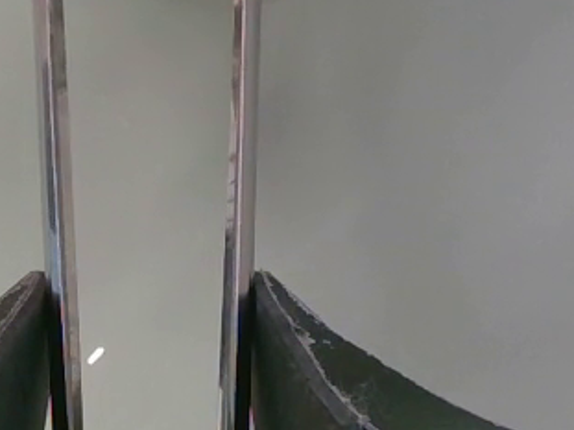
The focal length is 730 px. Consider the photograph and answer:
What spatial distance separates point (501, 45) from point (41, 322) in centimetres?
16.7

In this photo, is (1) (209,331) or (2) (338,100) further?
(1) (209,331)

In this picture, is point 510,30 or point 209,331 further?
point 209,331

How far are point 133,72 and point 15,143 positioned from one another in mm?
49

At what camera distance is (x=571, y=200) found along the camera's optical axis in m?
0.240

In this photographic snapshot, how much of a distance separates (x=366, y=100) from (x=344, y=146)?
1.6 centimetres

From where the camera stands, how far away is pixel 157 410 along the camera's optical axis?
26.3cm

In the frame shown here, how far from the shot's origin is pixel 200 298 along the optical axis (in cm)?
25.1

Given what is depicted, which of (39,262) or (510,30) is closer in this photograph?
(510,30)

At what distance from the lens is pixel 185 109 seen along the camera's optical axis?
0.233 meters

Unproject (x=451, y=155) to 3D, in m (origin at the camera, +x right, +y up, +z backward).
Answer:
(0.050, 0.019, -0.237)

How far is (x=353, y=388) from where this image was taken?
91 mm

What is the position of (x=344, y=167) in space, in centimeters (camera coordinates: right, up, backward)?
(1.8, 1.6, -23.8)

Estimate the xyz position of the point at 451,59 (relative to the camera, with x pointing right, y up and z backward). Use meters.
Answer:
(0.049, 0.047, -0.229)

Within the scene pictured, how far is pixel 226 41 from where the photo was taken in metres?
0.228

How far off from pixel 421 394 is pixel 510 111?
0.159m

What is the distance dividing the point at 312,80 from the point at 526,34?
2.52 inches

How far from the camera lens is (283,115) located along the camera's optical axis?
23.4 cm

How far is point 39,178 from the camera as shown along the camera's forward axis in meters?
0.239

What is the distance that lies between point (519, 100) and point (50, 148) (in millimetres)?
150

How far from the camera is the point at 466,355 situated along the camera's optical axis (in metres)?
0.254
